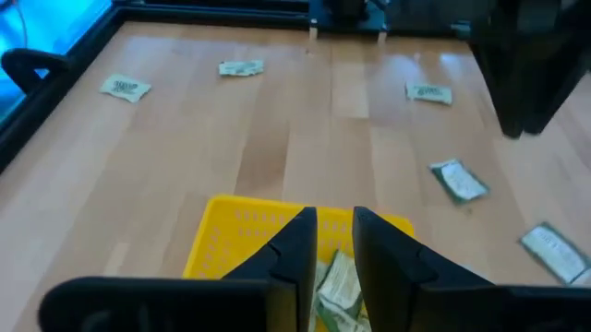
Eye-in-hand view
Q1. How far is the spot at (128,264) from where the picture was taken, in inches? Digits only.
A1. 9.9

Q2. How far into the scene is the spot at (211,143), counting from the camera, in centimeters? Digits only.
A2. 33.4

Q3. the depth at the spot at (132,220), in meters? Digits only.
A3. 0.276

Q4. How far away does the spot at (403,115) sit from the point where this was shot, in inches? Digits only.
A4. 14.5

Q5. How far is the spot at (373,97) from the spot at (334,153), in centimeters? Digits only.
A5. 11.1

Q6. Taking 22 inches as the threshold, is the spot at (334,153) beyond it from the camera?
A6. No

